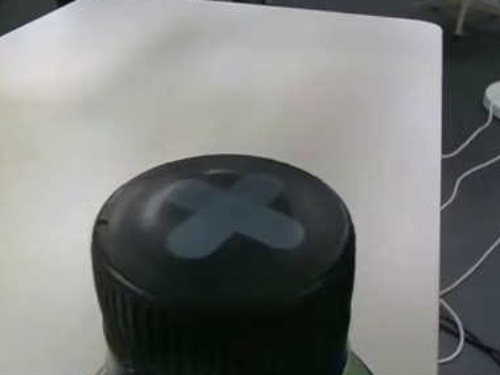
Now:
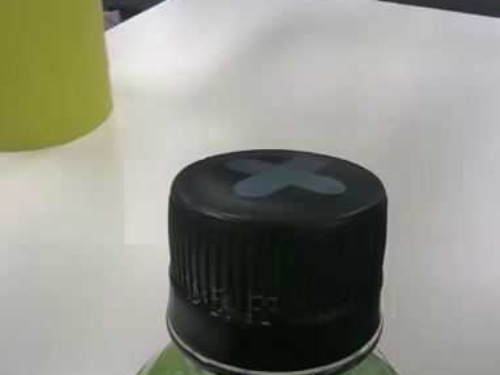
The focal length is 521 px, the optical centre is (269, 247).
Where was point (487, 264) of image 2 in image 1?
[392, 238]
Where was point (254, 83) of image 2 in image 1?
[148, 86]
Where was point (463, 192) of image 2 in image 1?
[364, 173]
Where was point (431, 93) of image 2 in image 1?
[327, 85]
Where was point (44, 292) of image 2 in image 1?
out of view
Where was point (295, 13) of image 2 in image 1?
[188, 20]
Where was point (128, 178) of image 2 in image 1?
[13, 187]
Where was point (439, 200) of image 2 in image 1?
[341, 182]
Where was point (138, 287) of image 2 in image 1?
[26, 296]
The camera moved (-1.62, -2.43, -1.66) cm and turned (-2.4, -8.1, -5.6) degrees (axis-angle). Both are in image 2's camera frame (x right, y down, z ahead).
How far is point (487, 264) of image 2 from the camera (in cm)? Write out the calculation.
In image 1: (392, 238)
Lens distortion: small
Without the rotation = (392, 238) rotated by (2.4, 8.1, 5.6) degrees = (474, 232)
Disparity in y = 232 − 264 = -32 px
Pixels from centre = 232 − 247 = -15 px
Depth = (focal length × move down − pixels from centre × move ahead) ÷ disparity = (521 × (-2.43) − (-15) × (-1.66)) ÷ (-32) = (-1266.03 − 24.9) ÷ (-32) = -1290.93 ÷ (-32) = 40.3 cm
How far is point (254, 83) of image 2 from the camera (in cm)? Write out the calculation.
In image 1: (148, 86)
Lens distortion: small
Without the rotation = (148, 86) rotated by (2.4, 8.1, 5.6) degrees = (239, 58)
Disparity in y = 58 − 83 = -25 px
Pixels from centre = 58 − 247 = -189 px
Depth = (focal length × move down − pixels from centre × move ahead) ÷ disparity = (521 × (-2.43) − (-189) × (-1.66)) ÷ (-25) = (-1266.03 − 313.74) ÷ (-25) = -1579.77 ÷ (-25) = 63.2 cm
